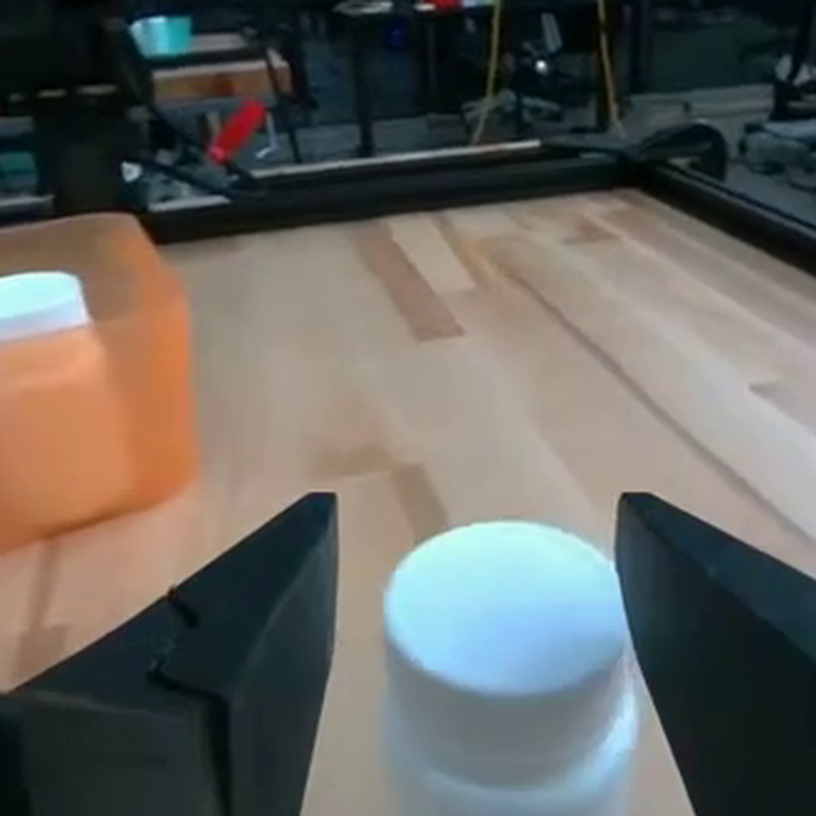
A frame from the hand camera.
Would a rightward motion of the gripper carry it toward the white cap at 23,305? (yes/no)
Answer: No
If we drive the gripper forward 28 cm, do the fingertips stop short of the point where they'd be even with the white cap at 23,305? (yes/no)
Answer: No
